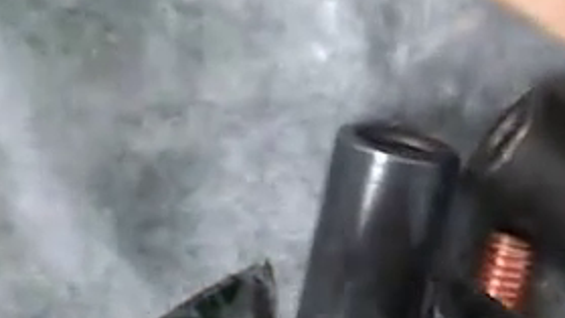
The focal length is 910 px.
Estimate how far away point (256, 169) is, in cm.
13.6
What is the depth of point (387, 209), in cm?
12.3
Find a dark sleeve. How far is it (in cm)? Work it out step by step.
Pixel: (377, 242)
Edges: (311, 242), (430, 268)
Size in pixels = sqrt((430 - 311)**2 + (268 - 242)**2) = 122 px
Physical size ~ 1.7 cm
Distance = focal length * physical size / size in pixels = 910 * 1.7 / 122 = 12.7 cm
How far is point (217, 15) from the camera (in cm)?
13.3
